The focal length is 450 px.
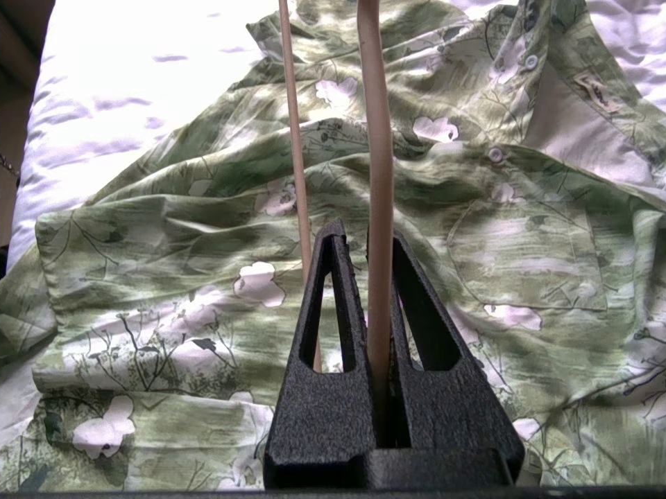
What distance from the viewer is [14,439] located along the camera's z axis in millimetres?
338

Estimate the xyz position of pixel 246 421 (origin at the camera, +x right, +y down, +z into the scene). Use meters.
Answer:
(-0.064, 0.128, 0.329)

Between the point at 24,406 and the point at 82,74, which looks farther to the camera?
the point at 82,74

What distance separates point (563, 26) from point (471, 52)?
0.088 m

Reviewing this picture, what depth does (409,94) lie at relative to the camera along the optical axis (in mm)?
459

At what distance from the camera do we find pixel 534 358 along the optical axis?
32.5 centimetres

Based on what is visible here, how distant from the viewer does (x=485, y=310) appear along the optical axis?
349mm

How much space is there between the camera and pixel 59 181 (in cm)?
46.3

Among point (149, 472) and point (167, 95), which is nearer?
point (149, 472)

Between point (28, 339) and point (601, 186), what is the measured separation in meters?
0.506

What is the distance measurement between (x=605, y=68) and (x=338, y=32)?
0.286m

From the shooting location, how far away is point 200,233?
1.283 ft

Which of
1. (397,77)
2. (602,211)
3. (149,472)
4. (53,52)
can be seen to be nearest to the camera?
(149,472)

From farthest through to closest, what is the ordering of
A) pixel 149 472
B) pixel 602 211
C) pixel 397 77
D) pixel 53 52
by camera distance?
pixel 53 52 > pixel 397 77 > pixel 602 211 > pixel 149 472

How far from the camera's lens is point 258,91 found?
47.4 centimetres

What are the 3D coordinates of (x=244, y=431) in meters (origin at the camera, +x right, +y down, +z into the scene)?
(-0.065, 0.134, 0.326)

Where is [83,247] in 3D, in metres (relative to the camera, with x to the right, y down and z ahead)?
(-0.224, -0.002, 0.394)

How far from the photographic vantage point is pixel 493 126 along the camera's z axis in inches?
17.18

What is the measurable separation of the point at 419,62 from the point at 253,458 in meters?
0.413

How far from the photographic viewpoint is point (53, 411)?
0.337m

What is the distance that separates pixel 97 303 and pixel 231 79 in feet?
0.926

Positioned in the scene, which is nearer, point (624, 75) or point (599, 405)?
point (599, 405)

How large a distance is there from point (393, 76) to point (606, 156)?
0.726 ft
